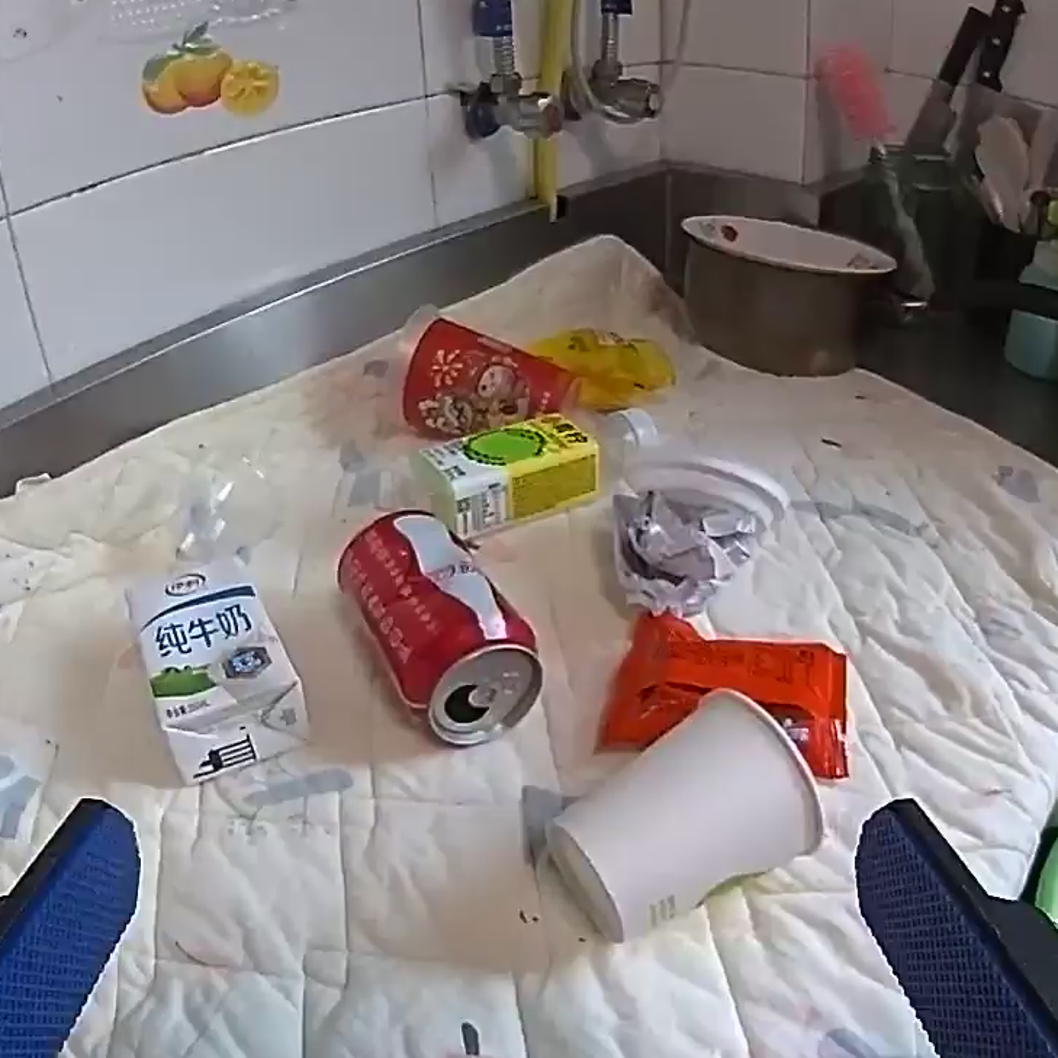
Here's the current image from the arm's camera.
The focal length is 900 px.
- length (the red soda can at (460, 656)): 11.7 cm.
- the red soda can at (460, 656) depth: 36.5 cm.
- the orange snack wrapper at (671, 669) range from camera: 38.4 cm.
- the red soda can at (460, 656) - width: 5.8 cm.
